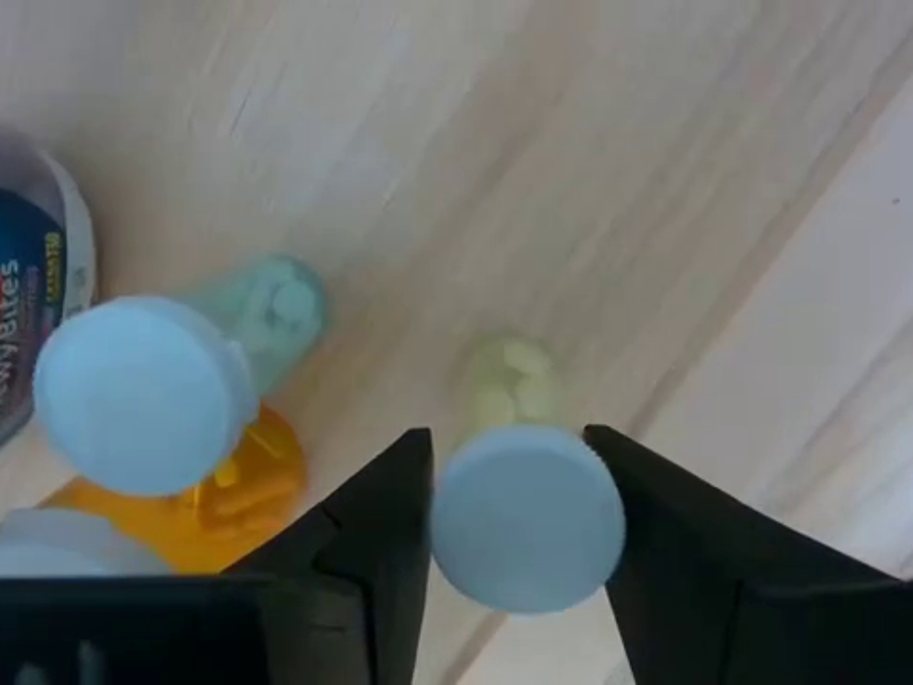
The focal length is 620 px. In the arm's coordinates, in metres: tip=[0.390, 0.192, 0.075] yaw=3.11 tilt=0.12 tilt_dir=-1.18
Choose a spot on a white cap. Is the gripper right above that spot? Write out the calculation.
White cap: at (529, 518)
Where the gripper would land: (506, 456)
Gap right in the picture ≈ 0.002 m
Gap up in the picture ≈ 0.002 m
Picture right, in the arm's axes = (cos(yaw), sin(yaw)) = (cos(3.11), sin(3.11)) = (-1.000, 0.032)
Picture up, in the arm's axes = (-sin(yaw), cos(yaw)) = (-0.032, -1.000)
Move = gap right × picture right + gap up × picture up = 0.002 × (-1.000, 0.032) + 0.002 × (-0.032, -1.000) = (-0.002, -0.002) m
Goal = tip + move = (0.390, 0.192) + (-0.002, -0.002) = (0.388, 0.190) m
Distance to move = √((-0.002)² + (-0.002)²) = 0.003 m
Lined up (within 0.02 m)? 0.003 < 0.02, so yes
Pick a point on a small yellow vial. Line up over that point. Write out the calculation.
Small yellow vial: at (499, 381)
Where the gripper would land: (506, 456)
Gap right in the picture ≈ 0.000 m
Gap up in the picture ≈ 0.005 m
Picture right, in the arm's axes = (cos(yaw), sin(yaw)) = (cos(3.11), sin(3.11)) = (-1.000, 0.032)
Picture up, in the arm's axes = (-sin(yaw), cos(yaw)) = (-0.032, -1.000)
Move = gap right × picture right + gap up × picture up = 0.000 × (-1.000, 0.032) + 0.005 × (-0.032, -1.000) = (0.000, -0.005) m
Goal = tip + move = (0.390, 0.192) + (0.000, -0.005) = (0.390, 0.187) m
Distance to move = √(0.000² + (-0.005)²) = 0.005 m
Lined up before the move (within 0.02 m)? 0.005 < 0.02, so yes
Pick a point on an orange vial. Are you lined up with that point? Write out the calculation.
Orange vial: at (225, 499)
Where the gripper would land: (506, 456)
Gap right in the picture ≈ -0.062 m
Gap up in the picture ≈ -0.022 m
Picture right, in the arm's axes = (cos(yaw), sin(yaw)) = (cos(3.11), sin(3.11)) = (-1.000, 0.032)
Picture up, in the arm's axes = (-sin(yaw), cos(yaw)) = (-0.032, -1.000)
Move = gap right × picture right + gap up × picture up = -0.062 × (-1.000, 0.032) + (-0.022) × (-0.032, -1.000) = (0.063, 0.020) m
Goal = tip + move = (0.390, 0.192) + (0.063, 0.020) = (0.453, 0.212) m
Distance to move = √(0.063² + 0.020²) = 0.066 m
Lined up (within 0.02 m)? 0.066 ≥ 0.02, so no
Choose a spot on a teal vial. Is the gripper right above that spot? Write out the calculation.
Teal vial: at (276, 303)
Where the gripper would land: (506, 456)
Gap right in the picture ≈ -0.046 m
Gap up in the picture ≈ 0.024 m
Picture right, in the arm's axes = (cos(yaw), sin(yaw)) = (cos(3.11), sin(3.11)) = (-1.000, 0.032)
Picture up, in the arm's axes = (-sin(yaw), cos(yaw)) = (-0.032, -1.000)
Move = gap right × picture right + gap up × picture up = -0.046 × (-1.000, 0.032) + 0.024 × (-0.032, -1.000) = (0.045, -0.025) m
Goal = tip + move = (0.390, 0.192) + (0.045, -0.025) = (0.435, 0.167) m
Distance to move = √(0.045² + (-0.025)²) = 0.051 m
Lined up (within 0.02 m)? 0.051 ≥ 0.02, so no
